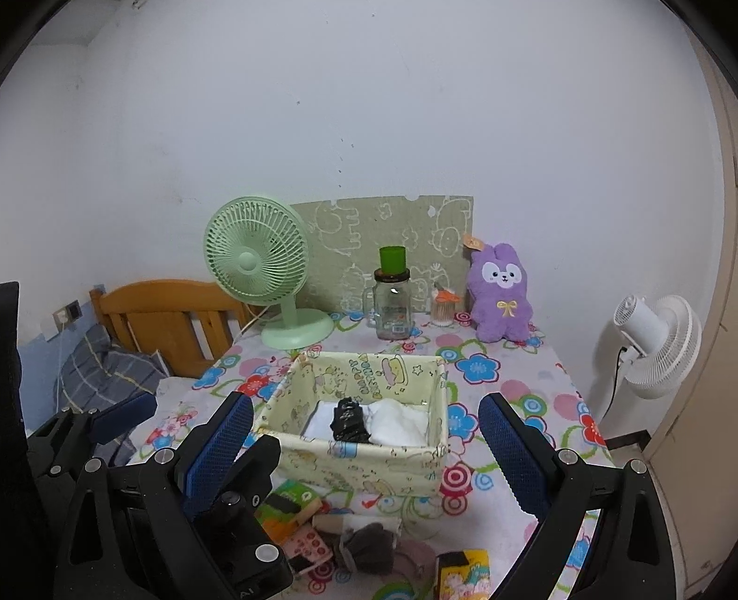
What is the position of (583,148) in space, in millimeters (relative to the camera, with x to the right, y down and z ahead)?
(519, -376, 481)

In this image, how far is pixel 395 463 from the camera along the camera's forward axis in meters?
0.234

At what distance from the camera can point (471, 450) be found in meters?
0.316

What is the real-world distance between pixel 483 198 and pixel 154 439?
31.56 inches

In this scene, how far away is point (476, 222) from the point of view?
0.609 m

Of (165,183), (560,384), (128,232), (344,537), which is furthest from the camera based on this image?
(128,232)

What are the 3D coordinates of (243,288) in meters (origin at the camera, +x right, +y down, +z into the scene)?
(-0.234, -0.024, 0.501)

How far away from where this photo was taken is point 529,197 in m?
0.562

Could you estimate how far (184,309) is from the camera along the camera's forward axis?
78.4 cm

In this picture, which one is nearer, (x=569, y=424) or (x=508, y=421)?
(x=508, y=421)

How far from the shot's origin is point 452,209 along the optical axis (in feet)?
1.995

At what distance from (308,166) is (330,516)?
0.662m

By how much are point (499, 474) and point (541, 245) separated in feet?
1.769

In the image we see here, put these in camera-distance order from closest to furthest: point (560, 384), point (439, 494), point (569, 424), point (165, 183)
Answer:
point (439, 494) < point (569, 424) < point (560, 384) < point (165, 183)

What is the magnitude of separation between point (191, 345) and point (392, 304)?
729 millimetres

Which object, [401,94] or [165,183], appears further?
[165,183]

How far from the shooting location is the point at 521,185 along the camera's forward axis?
21.89 inches

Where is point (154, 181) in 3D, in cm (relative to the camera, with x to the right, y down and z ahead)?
(-65.9, -38.0, 65.5)

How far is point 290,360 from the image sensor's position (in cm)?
54.5

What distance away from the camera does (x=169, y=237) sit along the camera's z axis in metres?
0.723

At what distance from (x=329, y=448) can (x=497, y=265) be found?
49.8 cm

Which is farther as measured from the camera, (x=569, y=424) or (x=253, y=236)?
(x=253, y=236)

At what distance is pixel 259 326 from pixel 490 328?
54.2 cm
